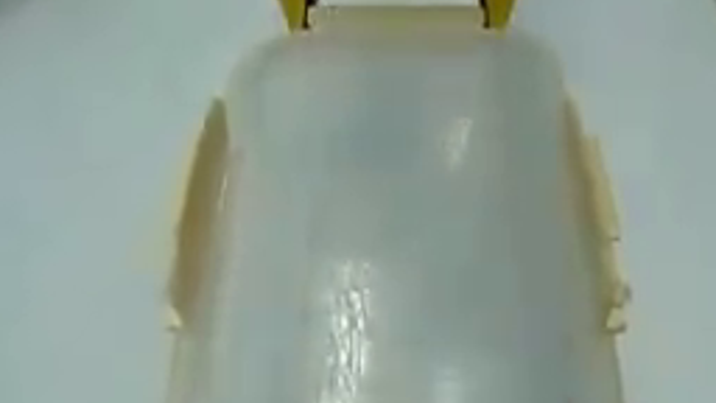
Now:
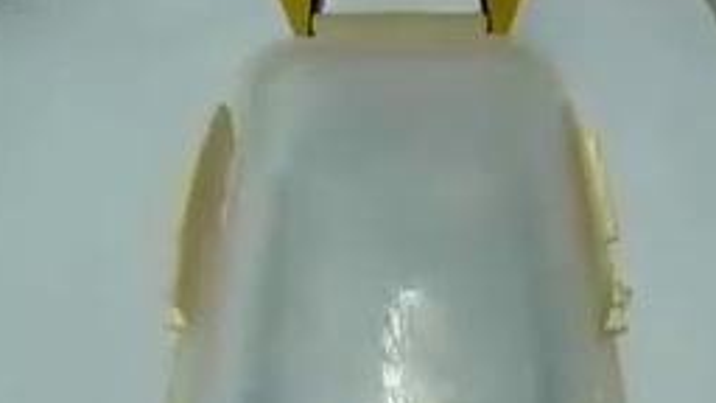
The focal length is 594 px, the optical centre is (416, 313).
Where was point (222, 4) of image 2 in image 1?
out of view
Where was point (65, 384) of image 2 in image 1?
[102, 322]
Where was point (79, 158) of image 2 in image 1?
[113, 128]
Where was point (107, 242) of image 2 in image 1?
[140, 198]
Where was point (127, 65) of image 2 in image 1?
[154, 45]
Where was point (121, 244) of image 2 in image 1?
[153, 200]
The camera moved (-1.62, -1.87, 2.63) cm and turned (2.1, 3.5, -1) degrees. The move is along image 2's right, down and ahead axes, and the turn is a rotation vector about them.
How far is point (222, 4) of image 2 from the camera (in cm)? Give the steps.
Match in image 1: out of view, so can't triangulate
Depth ≈ 32.1 cm
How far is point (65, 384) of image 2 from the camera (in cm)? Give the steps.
Match in image 1: (102, 322)
Lens distortion: too large to triangulate
Depth ≈ 21.1 cm
